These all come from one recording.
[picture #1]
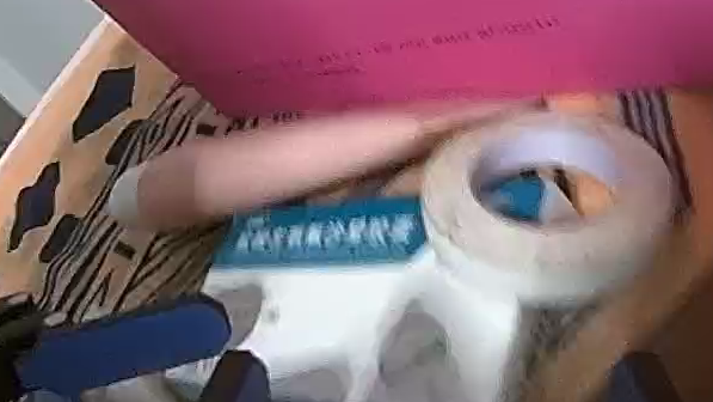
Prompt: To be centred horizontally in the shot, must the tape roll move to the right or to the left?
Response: left

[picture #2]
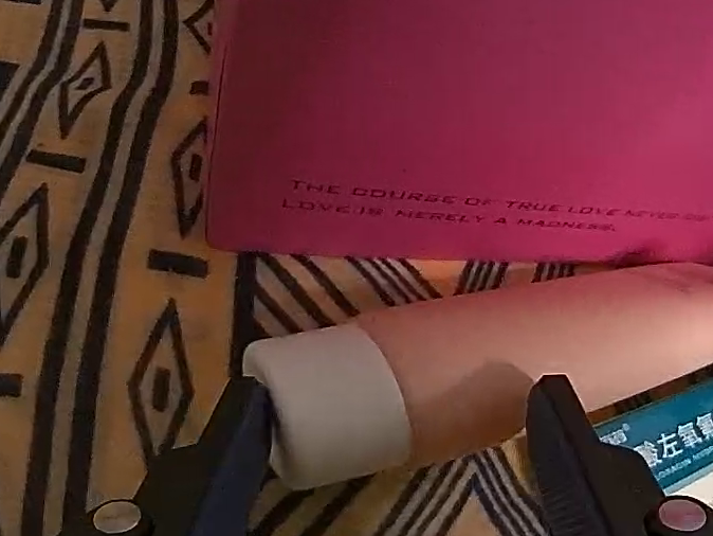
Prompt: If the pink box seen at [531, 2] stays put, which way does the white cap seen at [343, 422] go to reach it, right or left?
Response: right

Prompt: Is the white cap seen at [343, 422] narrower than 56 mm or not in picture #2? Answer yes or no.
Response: yes

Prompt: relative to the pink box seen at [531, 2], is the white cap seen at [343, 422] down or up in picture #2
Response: down

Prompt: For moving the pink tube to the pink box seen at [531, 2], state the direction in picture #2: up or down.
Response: up

